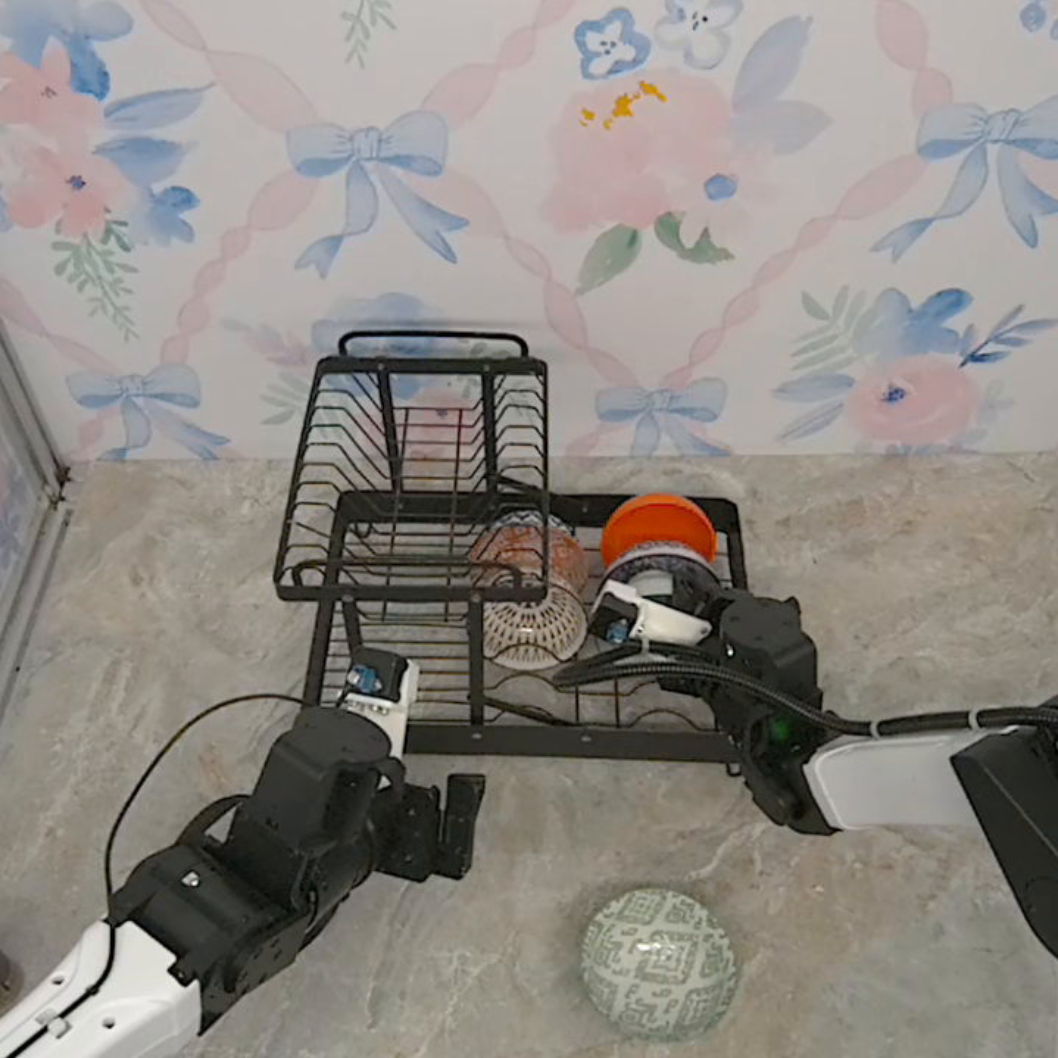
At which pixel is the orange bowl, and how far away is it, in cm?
(649, 520), 107.3 cm
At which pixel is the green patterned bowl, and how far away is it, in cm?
(659, 966), 87.3 cm
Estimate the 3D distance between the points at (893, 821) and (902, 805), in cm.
1.7
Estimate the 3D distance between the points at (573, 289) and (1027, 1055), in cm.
77.7
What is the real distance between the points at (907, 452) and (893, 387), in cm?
10.4
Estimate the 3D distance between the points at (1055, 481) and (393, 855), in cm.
91.3
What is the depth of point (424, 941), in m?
0.895
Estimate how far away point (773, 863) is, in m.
0.942
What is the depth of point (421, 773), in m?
0.994
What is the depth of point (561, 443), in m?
1.247
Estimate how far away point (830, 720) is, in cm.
81.9
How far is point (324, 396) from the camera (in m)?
0.965
